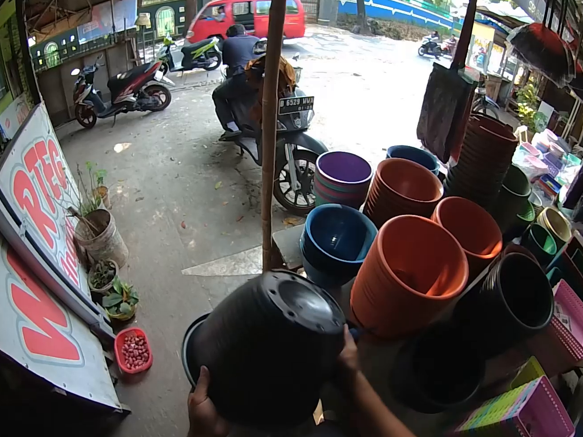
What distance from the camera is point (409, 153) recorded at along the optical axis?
1314 mm

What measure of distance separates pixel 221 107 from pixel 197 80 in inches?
122.67

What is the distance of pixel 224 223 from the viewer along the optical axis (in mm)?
2038

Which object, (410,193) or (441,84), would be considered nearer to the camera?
(441,84)

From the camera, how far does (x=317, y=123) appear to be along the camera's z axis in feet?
11.240

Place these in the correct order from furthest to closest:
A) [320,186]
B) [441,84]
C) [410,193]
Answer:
[320,186] > [410,193] > [441,84]

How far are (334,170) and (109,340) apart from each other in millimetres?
1512

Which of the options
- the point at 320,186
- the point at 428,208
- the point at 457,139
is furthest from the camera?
the point at 320,186

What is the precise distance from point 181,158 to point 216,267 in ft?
4.649

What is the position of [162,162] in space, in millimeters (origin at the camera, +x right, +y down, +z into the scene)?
(-1329, -571, 2560)

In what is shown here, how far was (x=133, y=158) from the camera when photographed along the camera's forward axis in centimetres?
263.8

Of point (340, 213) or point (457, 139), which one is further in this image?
point (340, 213)

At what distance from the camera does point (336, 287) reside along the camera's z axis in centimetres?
117.6

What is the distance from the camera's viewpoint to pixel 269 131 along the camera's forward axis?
89.3cm

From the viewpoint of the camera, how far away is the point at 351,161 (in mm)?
1215

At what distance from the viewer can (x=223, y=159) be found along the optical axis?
264.9 cm

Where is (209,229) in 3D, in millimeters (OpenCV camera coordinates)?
(-613, 86, 1997)

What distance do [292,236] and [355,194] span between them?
364 mm

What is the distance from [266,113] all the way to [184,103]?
3504 millimetres

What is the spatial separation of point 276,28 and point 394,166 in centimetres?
73.8

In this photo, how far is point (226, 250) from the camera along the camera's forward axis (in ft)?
6.156

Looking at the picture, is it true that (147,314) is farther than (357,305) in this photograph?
Yes

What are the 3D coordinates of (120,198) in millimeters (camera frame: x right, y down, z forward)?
(-1547, -178, 2138)
